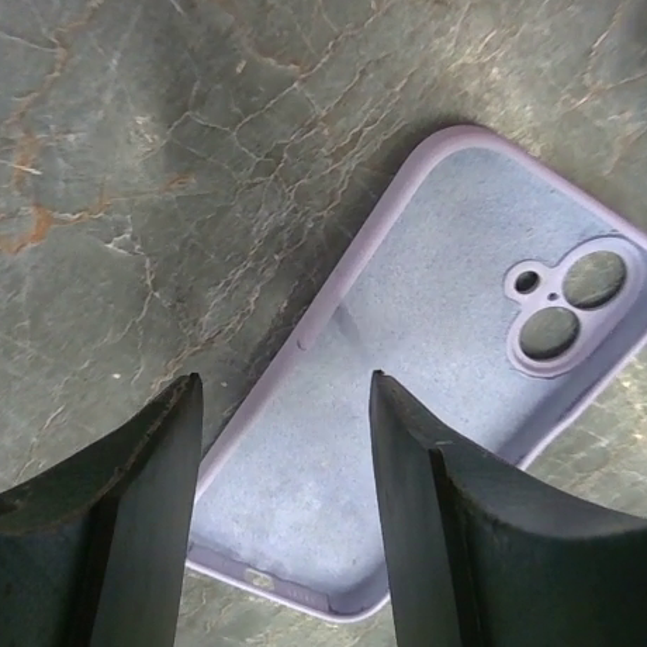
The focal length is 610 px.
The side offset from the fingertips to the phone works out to five centimetres right.
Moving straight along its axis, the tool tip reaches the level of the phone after two centimetres.
